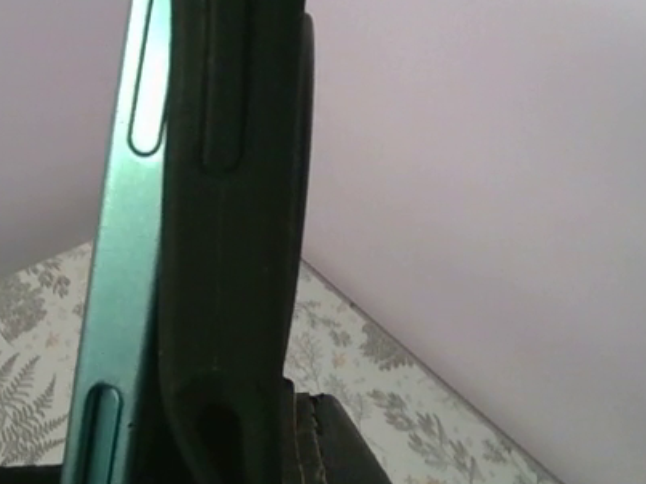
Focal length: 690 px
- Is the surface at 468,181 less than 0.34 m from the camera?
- nope
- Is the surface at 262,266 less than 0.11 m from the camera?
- yep
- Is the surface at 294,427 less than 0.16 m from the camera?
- yep
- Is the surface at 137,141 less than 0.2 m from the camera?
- yep
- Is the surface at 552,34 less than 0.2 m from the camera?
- nope
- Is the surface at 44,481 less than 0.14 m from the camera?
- yep
